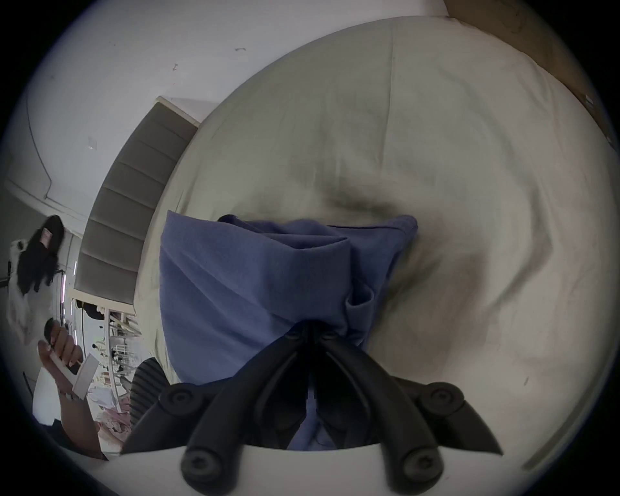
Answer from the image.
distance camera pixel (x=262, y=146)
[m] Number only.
0.212

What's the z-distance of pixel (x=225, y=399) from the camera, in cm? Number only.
4.2

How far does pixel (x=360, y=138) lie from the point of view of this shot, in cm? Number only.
13.2

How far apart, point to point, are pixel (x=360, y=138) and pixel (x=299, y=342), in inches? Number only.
6.1

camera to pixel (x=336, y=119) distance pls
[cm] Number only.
15.4

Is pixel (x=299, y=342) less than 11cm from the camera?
yes

